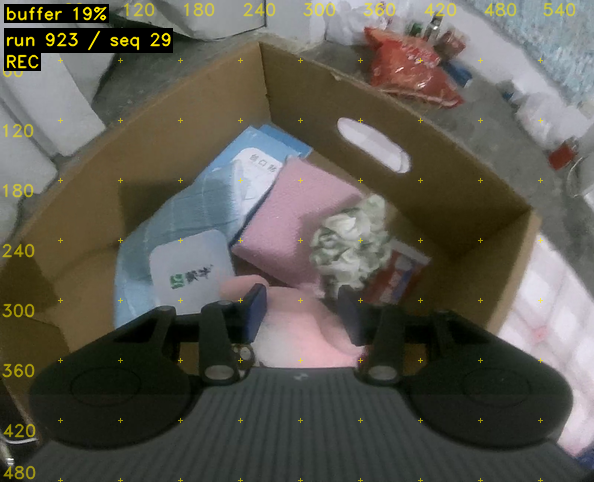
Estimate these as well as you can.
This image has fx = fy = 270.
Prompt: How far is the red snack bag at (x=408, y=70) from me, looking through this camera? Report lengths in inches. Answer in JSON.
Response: {"estimate_in": 35.9}

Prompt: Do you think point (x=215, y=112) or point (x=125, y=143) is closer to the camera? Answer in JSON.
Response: {"estimate": "point (x=125, y=143)"}

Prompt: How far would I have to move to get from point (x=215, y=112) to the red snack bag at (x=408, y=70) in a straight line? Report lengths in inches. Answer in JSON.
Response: {"estimate_in": 39.4}

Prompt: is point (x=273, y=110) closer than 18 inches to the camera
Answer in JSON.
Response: {"estimate": true}

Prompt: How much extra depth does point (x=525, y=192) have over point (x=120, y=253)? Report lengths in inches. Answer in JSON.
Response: {"estimate_in": 24.6}

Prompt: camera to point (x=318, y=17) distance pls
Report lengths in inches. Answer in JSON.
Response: {"estimate_in": 36.2}

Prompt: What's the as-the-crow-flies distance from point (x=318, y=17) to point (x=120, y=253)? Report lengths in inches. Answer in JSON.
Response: {"estimate_in": 46.5}

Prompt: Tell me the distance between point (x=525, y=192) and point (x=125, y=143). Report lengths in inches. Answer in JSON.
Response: {"estimate_in": 49.8}

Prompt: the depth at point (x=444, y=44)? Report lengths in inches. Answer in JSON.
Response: {"estimate_in": 40.5}

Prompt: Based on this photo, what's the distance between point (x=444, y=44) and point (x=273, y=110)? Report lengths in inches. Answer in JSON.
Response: {"estimate_in": 52.8}

